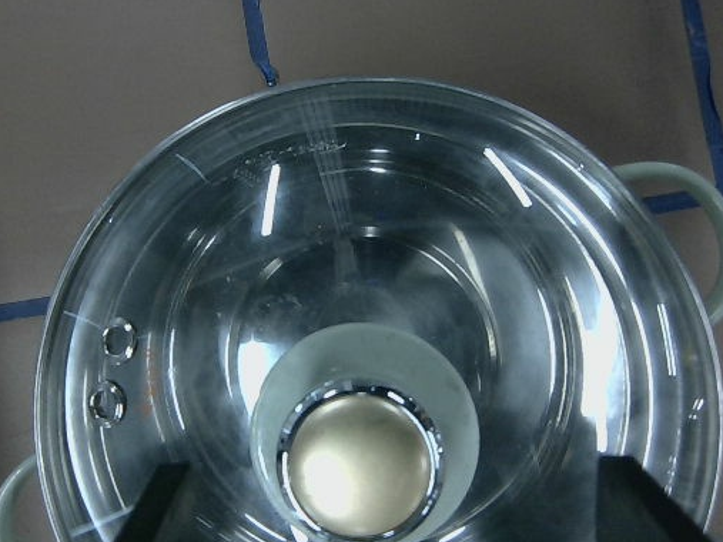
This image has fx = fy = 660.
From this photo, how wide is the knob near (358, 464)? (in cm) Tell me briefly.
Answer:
It measures about 3.9 cm.
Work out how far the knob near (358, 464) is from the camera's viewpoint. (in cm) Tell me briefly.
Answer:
Close to 17.2 cm.
